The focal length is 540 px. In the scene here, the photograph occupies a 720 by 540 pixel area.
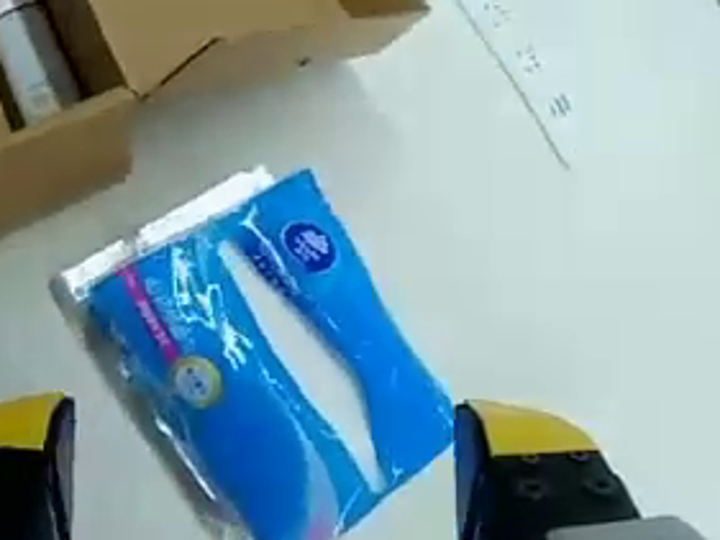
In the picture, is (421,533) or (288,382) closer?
(288,382)

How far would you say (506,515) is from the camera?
0.076m

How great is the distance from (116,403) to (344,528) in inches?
4.30

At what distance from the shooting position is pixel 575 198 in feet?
1.195

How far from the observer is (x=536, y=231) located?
0.340 meters

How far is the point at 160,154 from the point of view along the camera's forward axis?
0.238m

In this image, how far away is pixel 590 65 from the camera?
41.2 cm

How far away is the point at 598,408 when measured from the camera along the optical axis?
1.126 feet

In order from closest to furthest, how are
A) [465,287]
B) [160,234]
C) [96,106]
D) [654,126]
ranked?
[96,106], [160,234], [465,287], [654,126]

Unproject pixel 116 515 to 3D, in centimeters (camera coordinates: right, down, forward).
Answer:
(-9.9, 11.4, 20.5)

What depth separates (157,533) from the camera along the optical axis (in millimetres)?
211

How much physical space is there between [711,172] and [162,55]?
1.820 ft

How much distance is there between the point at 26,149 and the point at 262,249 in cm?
8.7

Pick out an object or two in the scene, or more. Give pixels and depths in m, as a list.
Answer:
- white table [618, 257]: 0.378 m
- white power strip [477, 1]: 0.362 m
- blue soft tissue pack [272, 346]: 0.183 m

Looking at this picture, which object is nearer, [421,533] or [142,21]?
[142,21]

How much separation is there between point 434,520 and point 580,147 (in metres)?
0.276

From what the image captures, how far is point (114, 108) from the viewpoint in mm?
149

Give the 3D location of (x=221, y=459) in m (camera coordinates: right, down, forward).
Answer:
(-0.045, 0.068, 0.177)
